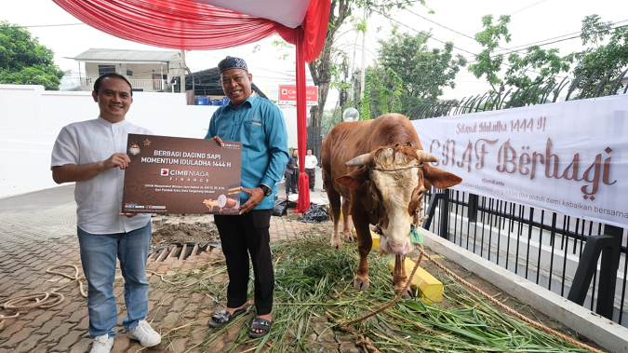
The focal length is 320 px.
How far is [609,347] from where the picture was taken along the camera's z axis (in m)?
2.63

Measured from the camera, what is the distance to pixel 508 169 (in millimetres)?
4301

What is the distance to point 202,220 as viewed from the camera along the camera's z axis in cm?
708

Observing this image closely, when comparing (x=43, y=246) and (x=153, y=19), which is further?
(x=43, y=246)

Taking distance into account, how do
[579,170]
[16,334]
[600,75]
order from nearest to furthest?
[16,334] < [579,170] < [600,75]

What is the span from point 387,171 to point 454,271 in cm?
261

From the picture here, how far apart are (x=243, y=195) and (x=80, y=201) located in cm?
110

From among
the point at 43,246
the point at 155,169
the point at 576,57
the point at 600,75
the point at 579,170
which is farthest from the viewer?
the point at 576,57

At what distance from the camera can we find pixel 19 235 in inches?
236

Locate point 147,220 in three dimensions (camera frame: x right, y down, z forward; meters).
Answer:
(-1.29, 0.34, 2.52)

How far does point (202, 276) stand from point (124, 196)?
2.01 meters

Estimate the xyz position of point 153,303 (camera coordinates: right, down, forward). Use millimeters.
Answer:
(-1607, 1270, 3258)

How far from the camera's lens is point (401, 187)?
2.36m

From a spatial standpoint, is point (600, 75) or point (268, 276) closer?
point (268, 276)

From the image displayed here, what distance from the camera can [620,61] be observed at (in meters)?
13.8

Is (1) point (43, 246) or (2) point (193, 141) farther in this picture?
(1) point (43, 246)

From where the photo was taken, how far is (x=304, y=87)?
4613 mm

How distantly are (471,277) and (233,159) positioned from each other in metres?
3.39

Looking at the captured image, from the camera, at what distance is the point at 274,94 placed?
925 inches

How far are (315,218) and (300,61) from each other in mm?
3559

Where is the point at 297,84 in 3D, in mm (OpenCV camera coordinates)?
(-241, -1325, 4668)

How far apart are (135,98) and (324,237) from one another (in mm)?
14913

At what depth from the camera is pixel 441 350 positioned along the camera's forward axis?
2.45m
